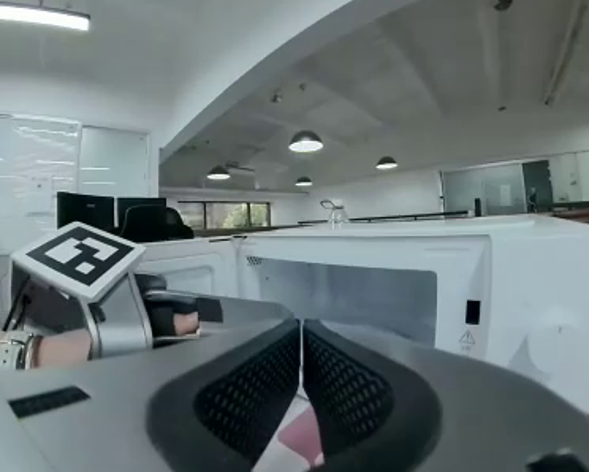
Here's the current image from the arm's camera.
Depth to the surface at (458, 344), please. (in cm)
18.4 cm.
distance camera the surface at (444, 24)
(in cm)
208.1 cm.
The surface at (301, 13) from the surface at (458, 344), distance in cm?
177.3 cm.
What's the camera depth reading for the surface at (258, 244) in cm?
35.7 cm.
